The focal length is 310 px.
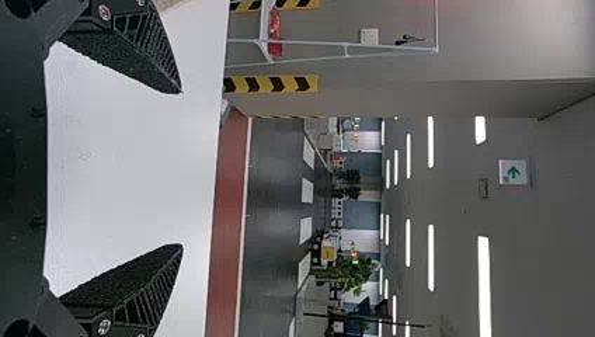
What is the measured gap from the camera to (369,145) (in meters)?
12.147

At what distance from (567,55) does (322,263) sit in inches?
302.73

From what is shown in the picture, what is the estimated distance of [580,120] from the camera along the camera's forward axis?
2208mm

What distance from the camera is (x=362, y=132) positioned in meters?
12.250

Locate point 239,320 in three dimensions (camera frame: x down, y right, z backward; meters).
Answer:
(1.551, -0.634, -3.059)

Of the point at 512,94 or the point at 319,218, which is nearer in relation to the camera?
the point at 512,94

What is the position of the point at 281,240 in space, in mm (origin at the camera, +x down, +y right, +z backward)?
(1182, -333, -4898)

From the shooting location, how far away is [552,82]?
6.439ft

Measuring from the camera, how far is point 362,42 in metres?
2.172

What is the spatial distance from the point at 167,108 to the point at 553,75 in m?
2.400

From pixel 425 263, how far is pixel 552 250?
4318 millimetres

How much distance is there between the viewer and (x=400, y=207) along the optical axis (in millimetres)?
9855

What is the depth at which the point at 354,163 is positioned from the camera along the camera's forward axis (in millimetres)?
12556

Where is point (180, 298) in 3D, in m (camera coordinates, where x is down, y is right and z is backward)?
(0.198, -0.183, -0.456)

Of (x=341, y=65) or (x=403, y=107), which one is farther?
(x=403, y=107)

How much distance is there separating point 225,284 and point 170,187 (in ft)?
8.215

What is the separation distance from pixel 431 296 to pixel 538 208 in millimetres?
3941

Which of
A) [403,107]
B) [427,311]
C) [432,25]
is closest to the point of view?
[432,25]

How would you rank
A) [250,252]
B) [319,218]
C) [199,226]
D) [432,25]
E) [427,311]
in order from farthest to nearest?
[319,218], [427,311], [250,252], [432,25], [199,226]

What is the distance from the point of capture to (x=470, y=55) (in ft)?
6.681

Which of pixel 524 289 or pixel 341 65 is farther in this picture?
pixel 524 289

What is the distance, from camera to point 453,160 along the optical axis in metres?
4.941

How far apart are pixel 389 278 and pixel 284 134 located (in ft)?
28.382
